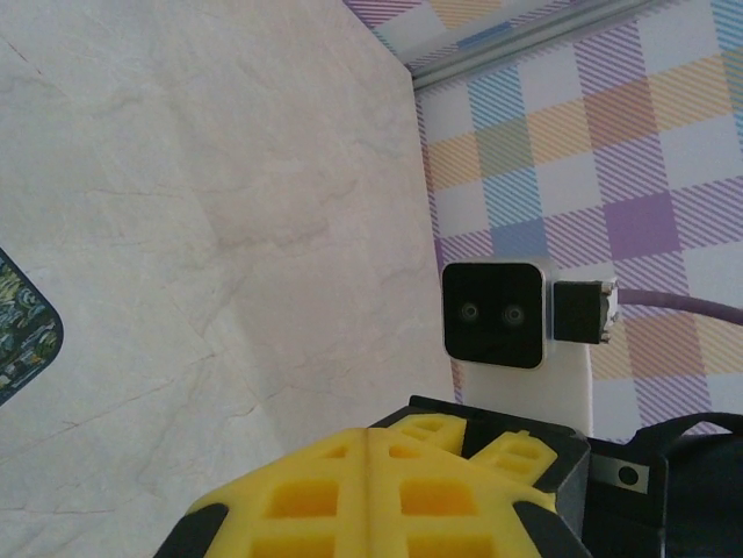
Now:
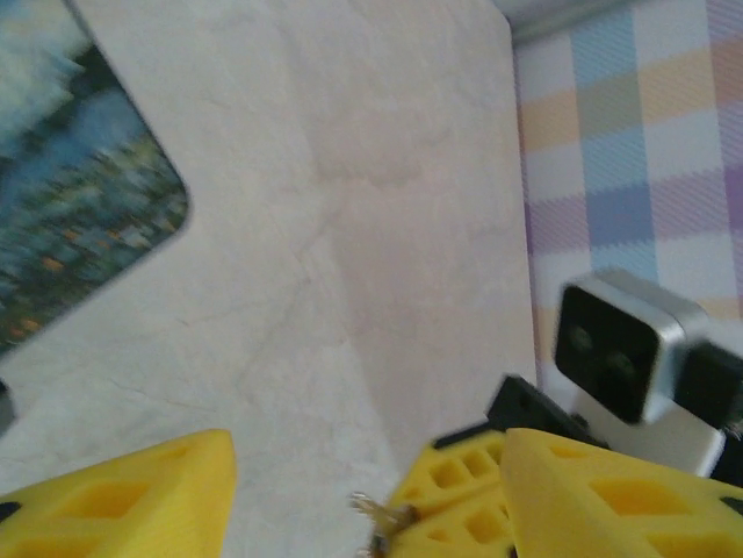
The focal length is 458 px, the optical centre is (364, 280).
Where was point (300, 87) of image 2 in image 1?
[195, 162]
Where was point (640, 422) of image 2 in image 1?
moved
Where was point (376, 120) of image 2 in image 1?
[278, 182]
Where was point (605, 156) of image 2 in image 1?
[504, 193]
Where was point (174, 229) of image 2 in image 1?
[41, 359]
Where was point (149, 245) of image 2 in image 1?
[14, 384]
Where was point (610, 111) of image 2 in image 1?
[505, 152]
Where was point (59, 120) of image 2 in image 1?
out of view
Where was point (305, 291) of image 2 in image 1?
[210, 366]
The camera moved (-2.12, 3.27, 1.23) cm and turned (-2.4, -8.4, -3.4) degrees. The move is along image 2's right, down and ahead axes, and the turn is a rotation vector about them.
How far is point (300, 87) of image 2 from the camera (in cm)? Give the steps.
Same point in image 1: (195, 162)
Lens distortion: small
Without the rotation = (195, 162) rotated by (2.4, 8.4, 3.4) degrees = (274, 139)
Parallax in y = 139 - 87 = 52 px
Pixels from centre = 139 - 280 = -141 px
Depth = (focal length · move down - pixels from centre · move ahead) / parallax = (458 · 3.27 - (-141) · 1.23) / 52 = (1497.66 - (-173.43)) / 52 = 1671.09 / 52 = 32.1 cm
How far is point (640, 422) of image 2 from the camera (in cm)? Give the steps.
Same point in image 1: it moved, so can't triangulate
Depth ≈ 15.1 cm
